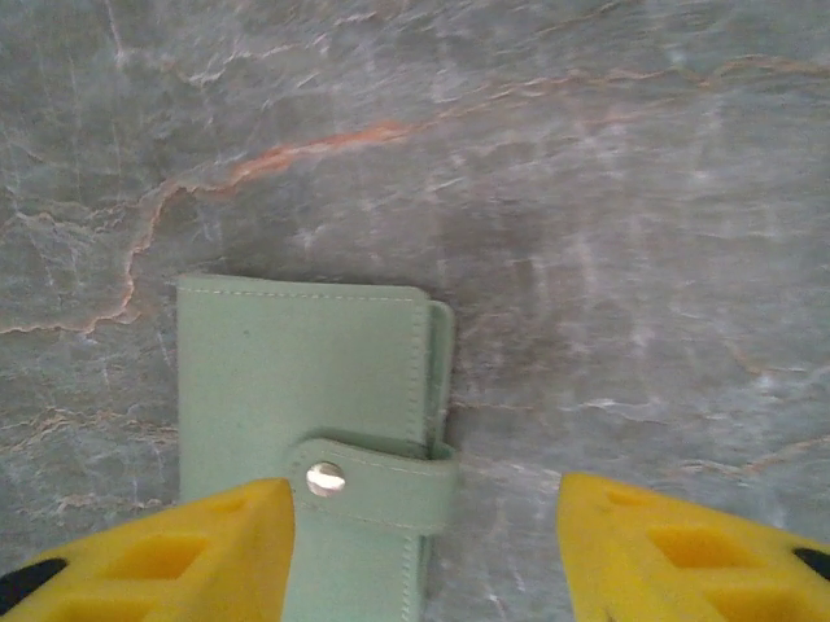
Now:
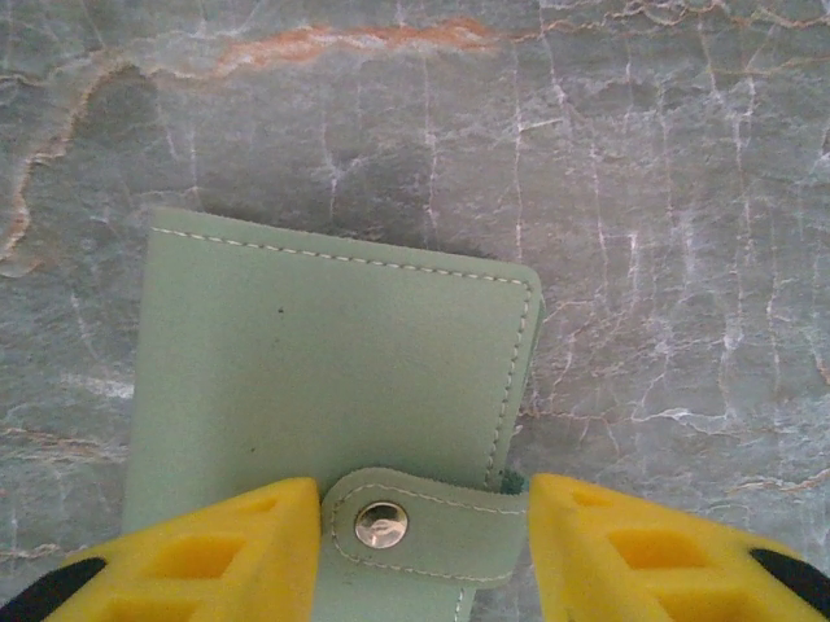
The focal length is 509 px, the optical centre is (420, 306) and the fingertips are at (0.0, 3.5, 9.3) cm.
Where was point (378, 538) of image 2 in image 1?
[324, 490]
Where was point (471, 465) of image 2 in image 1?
[394, 438]
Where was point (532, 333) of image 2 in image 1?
[427, 337]
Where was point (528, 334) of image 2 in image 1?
[424, 338]
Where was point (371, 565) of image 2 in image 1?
[323, 511]
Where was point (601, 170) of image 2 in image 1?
[500, 211]
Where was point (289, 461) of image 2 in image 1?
[265, 439]
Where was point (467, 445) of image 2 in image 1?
[388, 422]
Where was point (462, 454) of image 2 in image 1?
[385, 429]
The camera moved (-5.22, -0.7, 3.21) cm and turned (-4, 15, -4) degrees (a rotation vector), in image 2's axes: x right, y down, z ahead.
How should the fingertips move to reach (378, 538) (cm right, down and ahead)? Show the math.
Match in image 1: (324, 490)
Lens distortion: small
Without the rotation = (324, 490) rotated by (4, -15, 4) degrees = (167, 453)
Disparity in x = 167 - 378 = -211 px
Pixels from centre = 167 - 420 = -253 px
Depth = (focal length · move right - pixels from centre · move ahead) / disparity = (509 · (-5.22) - (-253) · 3.21) / (-211) = (-2656.98 - (-812.13)) / (-211) = -1844.85 / (-211) = 8.7 cm
Right of the camera = (x - centre x) · depth / focal length = (378 - 420) · 8.7 / 509 = -0.7 cm
Down from the camera = (y - centre y) · depth / focal length = (538 - 306) · 8.7 / 509 = 4.0 cm
Offset = (right, down, depth) - fingertips = (-0.7, 4.0, 8.7) - (0.0, 3.5, 9.3) = (-0.7, 0.5, -0.6) cm
Would closing now pinch that exact spot? yes
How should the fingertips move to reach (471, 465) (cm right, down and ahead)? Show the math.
Match in image 1: (394, 438)
Lens distortion: small
Without the rotation = (394, 438) rotated by (4, -15, 4) degrees = (248, 399)
Disparity in x = 248 - 471 = -223 px
Pixels from centre = 248 - 420 = -172 px
Depth = (focal length · move right - pixels from centre · move ahead) / disparity = (509 · (-5.22) - (-172) · 3.21) / (-223) = (-2656.98 - (-552.12)) / (-223) = -2104.86 / (-223) = 9.4 cm
Right of the camera = (x - centre x) · depth / focal length = (471 - 420) · 9.4 / 509 = 0.9 cm
Down from the camera = (y - centre y) · depth / focal length = (465 - 306) · 9.4 / 509 = 2.9 cm
Offset = (right, down, depth) - fingertips = (0.9, 2.9, 9.4) - (0.0, 3.5, 9.3) = (0.9, -0.6, 0.1) cm
Would closing now pinch that exact spot? yes
